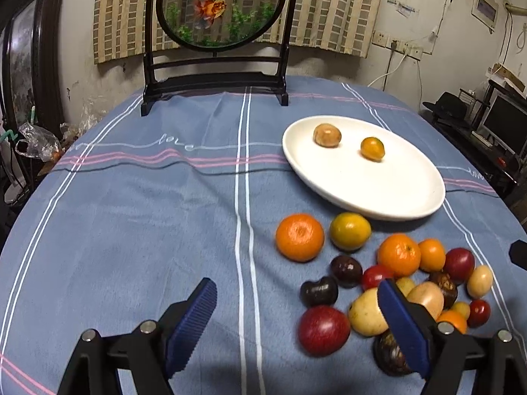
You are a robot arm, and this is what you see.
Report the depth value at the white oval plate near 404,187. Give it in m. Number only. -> 0.328
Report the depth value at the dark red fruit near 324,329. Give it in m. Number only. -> 0.145
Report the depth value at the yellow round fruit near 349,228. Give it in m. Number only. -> 0.219
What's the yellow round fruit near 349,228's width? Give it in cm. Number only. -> 3.9
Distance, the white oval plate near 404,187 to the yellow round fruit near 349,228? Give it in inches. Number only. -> 6.6
